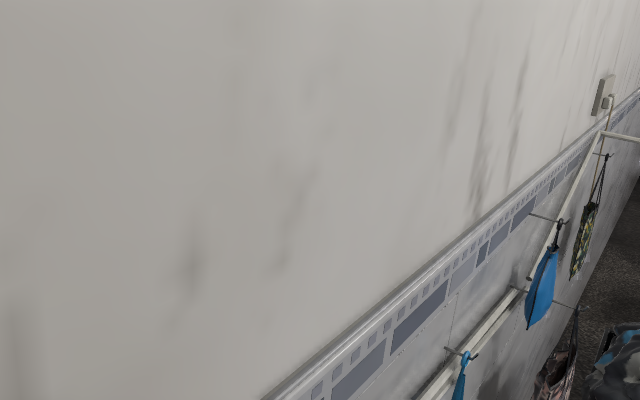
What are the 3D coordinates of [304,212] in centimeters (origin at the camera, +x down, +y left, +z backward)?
(1.0, 1.3, -46.2)

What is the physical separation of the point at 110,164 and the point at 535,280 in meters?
1.115

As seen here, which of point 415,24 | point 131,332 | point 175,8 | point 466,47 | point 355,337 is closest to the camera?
point 175,8

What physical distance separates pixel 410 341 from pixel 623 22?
1.504 metres

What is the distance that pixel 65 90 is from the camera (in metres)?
0.257

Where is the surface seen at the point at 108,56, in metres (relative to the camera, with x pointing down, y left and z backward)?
(-0.069, 0.101, -0.271)

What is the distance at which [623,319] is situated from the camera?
3213 millimetres

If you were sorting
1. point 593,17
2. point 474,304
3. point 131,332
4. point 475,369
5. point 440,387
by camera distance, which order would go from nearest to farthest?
point 131,332, point 440,387, point 474,304, point 475,369, point 593,17

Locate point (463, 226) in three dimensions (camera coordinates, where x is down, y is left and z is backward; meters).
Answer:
(0.041, -0.221, -0.872)

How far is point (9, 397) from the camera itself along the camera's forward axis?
276 mm

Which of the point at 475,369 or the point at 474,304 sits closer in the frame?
the point at 474,304

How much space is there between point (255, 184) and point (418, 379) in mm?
572

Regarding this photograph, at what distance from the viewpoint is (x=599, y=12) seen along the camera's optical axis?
136.5 cm

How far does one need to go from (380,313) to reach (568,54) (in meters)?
0.833

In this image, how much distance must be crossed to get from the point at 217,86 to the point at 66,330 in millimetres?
159

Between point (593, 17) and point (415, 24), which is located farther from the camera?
point (593, 17)

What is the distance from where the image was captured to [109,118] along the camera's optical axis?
0.921 feet

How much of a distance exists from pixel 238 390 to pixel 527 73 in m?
0.738

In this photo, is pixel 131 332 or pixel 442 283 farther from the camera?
pixel 442 283

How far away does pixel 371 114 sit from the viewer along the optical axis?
0.515 m

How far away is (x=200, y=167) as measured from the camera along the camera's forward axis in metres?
0.345

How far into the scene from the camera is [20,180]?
0.251 meters

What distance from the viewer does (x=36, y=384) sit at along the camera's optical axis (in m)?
0.287
